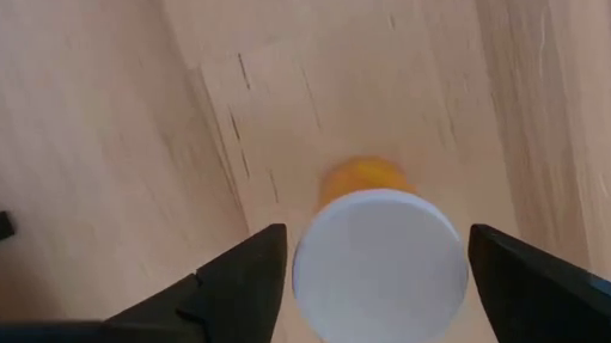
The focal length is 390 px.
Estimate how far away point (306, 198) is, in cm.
16.1
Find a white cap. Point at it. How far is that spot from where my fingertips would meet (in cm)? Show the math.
Where the fingertips would meet: pixel (383, 238), depth ~ 10.9 cm
White cap: pixel (379, 263), depth ~ 9.2 cm
Forward = object depth - fingertip depth = 9.2 - 10.9 = -1.7 cm
Right of the fingertips ~ -0.3 cm
Down from the fingertips ~ 0.3 cm
Distance = sqrt(forward**2 + right**2 + down**2) = sqrt((-1.7)**2 + (-0.3)**2 + 0.3**2) = 1.8 cm
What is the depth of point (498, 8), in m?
0.146
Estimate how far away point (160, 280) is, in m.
0.167
